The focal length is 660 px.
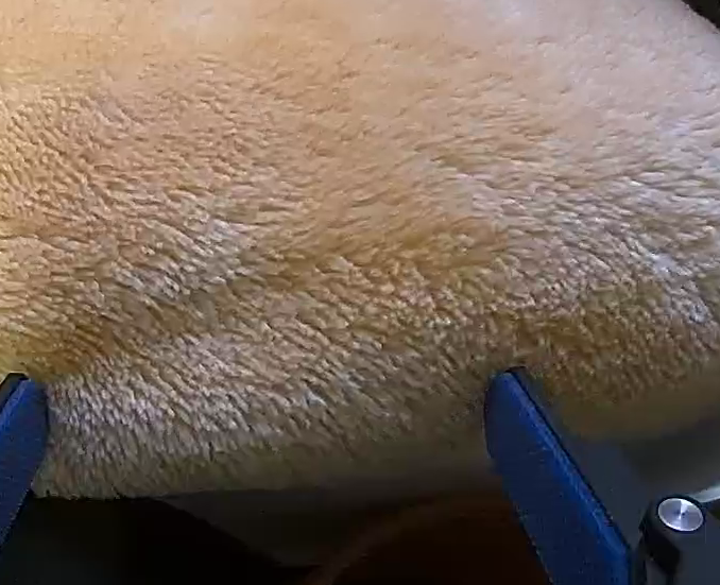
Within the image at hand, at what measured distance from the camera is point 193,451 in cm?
11.3

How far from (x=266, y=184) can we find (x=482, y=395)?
5.5 cm

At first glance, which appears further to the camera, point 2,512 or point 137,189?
point 137,189

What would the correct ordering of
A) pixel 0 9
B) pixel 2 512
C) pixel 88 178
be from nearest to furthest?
pixel 2 512, pixel 88 178, pixel 0 9

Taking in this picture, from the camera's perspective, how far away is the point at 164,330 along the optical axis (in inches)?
4.23

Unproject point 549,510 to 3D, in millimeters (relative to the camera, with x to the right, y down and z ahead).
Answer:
(29, 33, 92)

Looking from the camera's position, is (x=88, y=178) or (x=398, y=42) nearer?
(x=88, y=178)

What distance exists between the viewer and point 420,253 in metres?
0.11

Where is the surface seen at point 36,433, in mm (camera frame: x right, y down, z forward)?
(-54, 26, 101)

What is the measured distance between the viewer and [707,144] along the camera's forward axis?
131mm

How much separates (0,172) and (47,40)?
0.04m

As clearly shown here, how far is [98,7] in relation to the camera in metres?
0.13

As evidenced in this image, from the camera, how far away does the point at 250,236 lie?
0.362 ft

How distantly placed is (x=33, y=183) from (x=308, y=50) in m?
0.06

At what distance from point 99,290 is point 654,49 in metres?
0.14

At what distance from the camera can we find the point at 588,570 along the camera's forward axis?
0.255 feet

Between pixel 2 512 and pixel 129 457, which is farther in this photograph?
pixel 129 457

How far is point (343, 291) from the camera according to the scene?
112 mm

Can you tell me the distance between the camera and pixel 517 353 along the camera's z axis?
117 millimetres

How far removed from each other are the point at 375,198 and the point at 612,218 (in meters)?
0.05

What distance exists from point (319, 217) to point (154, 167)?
31mm

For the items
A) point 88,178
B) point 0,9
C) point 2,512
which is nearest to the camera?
point 2,512

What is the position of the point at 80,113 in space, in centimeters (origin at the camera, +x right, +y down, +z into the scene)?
(-5.3, -3.4, 11.4)
